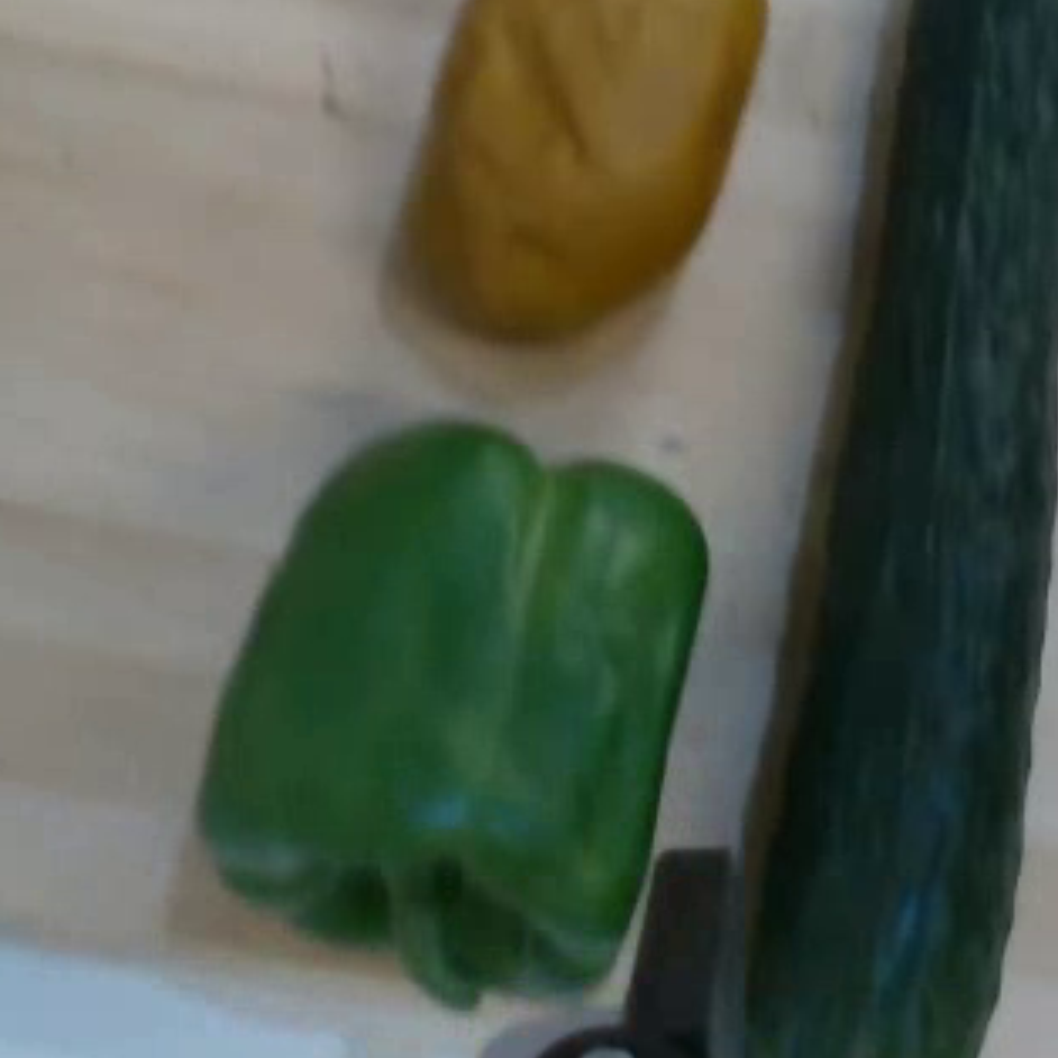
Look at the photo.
Which direction would be a mistaken instruction for sliding from the yellow-brown rounded vegetable @ <614, 21> over to the green bell pepper @ <449, 702> in this image, right or left? -> right
If the yellow-brown rounded vegetable @ <614, 21> were pushed sideways until it fit snugly against the green bell pepper @ <449, 702>, which way would it travel in the photo, right or left? -> left
